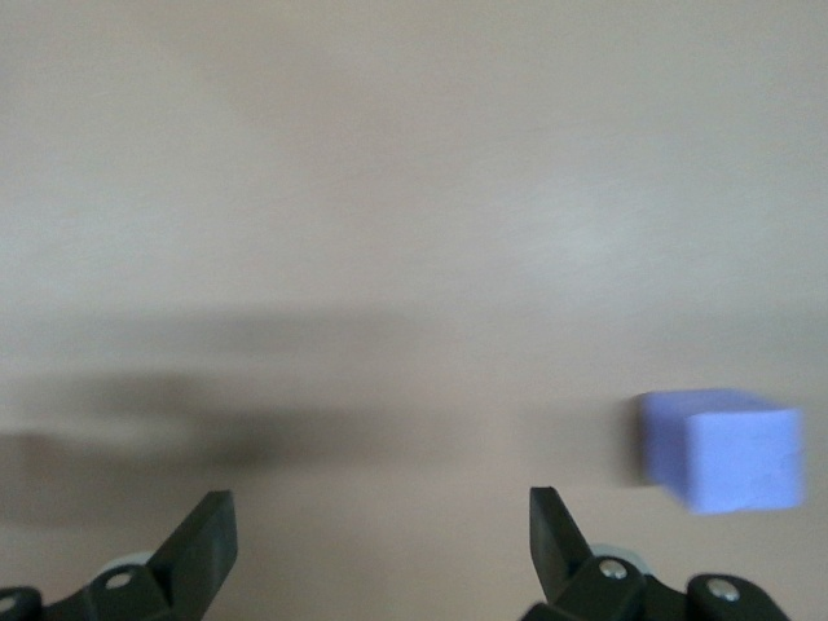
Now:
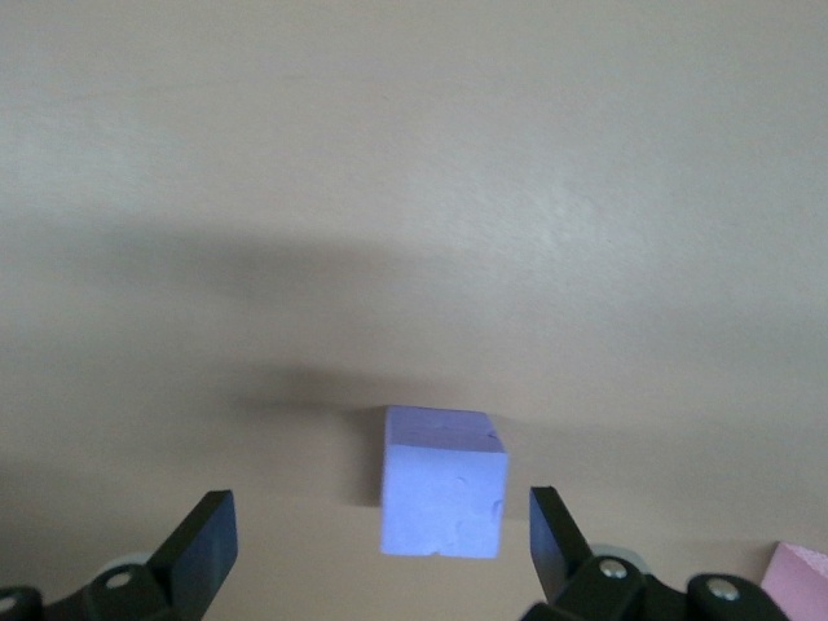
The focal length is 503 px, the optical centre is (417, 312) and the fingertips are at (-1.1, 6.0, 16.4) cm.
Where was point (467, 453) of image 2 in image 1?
[753, 414]
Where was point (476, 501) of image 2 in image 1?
[770, 456]
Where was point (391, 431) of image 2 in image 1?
[662, 412]
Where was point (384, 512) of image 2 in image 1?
[694, 477]
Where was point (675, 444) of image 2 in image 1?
out of view
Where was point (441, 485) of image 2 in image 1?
[739, 446]
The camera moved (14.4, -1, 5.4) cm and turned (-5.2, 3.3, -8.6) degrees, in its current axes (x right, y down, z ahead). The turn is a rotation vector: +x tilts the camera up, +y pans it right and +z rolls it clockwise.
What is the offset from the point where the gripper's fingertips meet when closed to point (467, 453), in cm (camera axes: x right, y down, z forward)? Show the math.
In image 1: (753, 414)
Lens distortion: small
Corrected for the turn = (753, 414) rotated by (5.2, -3.3, 8.6) degrees = (693, 409)
Disparity in x = 693 - 467 = 226 px
Pixels from centre = 693 - 417 = 276 px
Depth = (focal length × move right - pixels from centre × move ahead) / disparity = (503 × 14.4 - 276 × 5.4) / 226 = (7243.2 - 1490.4) / 226 = 5752.8 / 226 = 25.5 cm
Right of the camera = (x - centre x) × depth / focal length = (467 - 417) × 25.5 / 503 = 2.5 cm
Down from the camera = (y - centre y) × depth / focal length = (453 - 312) × 25.5 / 503 = 7.1 cm
Offset = (right, down, depth) - fingertips = (2.5, 7.1, 25.5) - (-1.1, 6.0, 16.4) = (3.6, 1.1, 9.1) cm
Between the fingers? no
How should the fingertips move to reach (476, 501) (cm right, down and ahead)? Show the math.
In image 1: (770, 456)
Lens distortion: small
Corrected for the turn = (770, 456) rotated by (5.2, -3.3, 8.6) degrees = (700, 449)
Disparity in x = 700 - 476 = 224 px
Pixels from centre = 700 - 417 = 283 px
Depth = (focal length × move right - pixels from centre × move ahead) / disparity = (503 × 14.4 - 283 × 5.4) / 224 = (7243.2 - 1528.2) / 224 = 5715 / 224 = 25.5 cm
Right of the camera = (x - centre x) × depth / focal length = (476 - 417) × 25.5 / 503 = 3.0 cm
Down from the camera = (y - centre y) × depth / focal length = (501 - 312) × 25.5 / 503 = 9.6 cm
Offset = (right, down, depth) - fingertips = (3.0, 9.6, 25.5) - (-1.1, 6.0, 16.4) = (4.1, 3.6, 9.1) cm
Between the fingers? no
